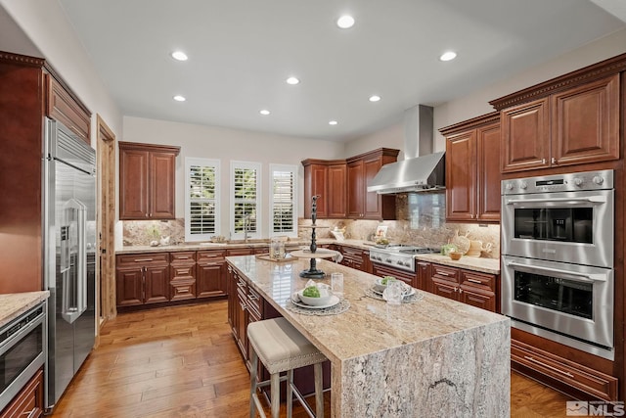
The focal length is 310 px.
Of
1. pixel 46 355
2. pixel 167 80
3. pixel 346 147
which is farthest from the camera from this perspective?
pixel 346 147

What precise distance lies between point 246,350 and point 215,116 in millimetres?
3595

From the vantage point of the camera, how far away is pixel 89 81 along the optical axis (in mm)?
3014

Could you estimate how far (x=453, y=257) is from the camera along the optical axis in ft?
11.3

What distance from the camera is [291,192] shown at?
6133mm

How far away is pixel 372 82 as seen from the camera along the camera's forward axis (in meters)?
3.57

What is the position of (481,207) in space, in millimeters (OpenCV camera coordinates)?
(1863, -22, 3395)

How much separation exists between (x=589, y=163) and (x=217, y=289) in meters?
4.70

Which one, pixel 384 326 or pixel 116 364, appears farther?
pixel 116 364

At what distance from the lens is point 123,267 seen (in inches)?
170

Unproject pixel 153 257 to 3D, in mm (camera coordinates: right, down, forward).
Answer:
(-2337, 715, 4492)

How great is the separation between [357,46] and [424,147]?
81.8 inches

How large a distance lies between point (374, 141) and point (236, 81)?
3071 mm

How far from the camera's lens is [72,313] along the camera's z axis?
240 cm

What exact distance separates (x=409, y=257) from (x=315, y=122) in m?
2.70

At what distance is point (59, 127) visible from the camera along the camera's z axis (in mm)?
2158

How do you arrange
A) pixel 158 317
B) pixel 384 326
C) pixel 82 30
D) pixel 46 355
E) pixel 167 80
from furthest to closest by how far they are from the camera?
pixel 158 317 → pixel 167 80 → pixel 82 30 → pixel 46 355 → pixel 384 326

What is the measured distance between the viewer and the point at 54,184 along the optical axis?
209 cm

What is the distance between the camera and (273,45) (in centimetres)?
275

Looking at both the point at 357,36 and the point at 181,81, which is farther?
the point at 181,81

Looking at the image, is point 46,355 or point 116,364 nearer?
point 46,355

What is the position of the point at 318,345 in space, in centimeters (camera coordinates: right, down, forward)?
(2, 56, 126)

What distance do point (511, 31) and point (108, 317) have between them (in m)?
5.41
